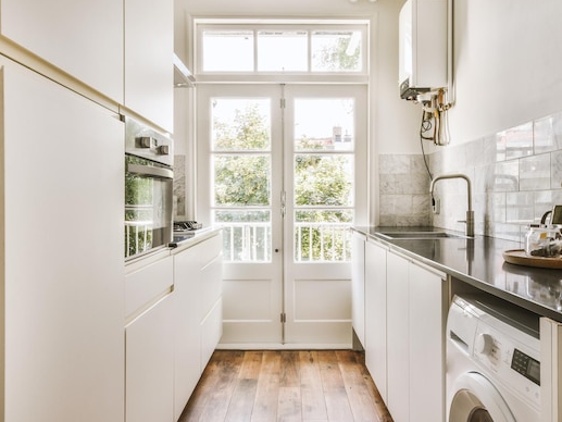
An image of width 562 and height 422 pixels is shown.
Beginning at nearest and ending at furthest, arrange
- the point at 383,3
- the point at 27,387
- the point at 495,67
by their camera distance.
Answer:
1. the point at 27,387
2. the point at 495,67
3. the point at 383,3

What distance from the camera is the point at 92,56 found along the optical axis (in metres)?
1.00

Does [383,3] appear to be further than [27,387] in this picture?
Yes

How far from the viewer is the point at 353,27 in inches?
117

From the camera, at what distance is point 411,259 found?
4.99 ft

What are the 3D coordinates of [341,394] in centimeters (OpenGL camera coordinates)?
(35, -104, -226)

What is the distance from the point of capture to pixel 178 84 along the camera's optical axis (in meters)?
2.69

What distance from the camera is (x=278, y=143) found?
2.97m

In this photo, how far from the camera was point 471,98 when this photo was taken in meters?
2.21

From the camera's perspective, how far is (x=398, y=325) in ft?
5.55

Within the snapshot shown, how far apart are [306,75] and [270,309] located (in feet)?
5.87

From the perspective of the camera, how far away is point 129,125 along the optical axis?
1263 mm

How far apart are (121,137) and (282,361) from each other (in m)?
2.07

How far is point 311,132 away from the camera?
2994 mm

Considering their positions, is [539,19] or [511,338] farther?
[539,19]

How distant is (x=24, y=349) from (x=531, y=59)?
1.98 m

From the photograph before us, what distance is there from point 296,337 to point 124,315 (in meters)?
2.01

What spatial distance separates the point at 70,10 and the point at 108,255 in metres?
0.60

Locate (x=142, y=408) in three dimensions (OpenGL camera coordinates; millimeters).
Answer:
(-465, -664, -1331)

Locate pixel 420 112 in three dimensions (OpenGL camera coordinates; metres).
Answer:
(1.03, 0.73, -2.93)

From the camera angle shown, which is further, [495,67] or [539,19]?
[495,67]

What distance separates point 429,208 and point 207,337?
1.81 m

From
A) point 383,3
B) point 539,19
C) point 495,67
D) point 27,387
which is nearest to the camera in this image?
point 27,387
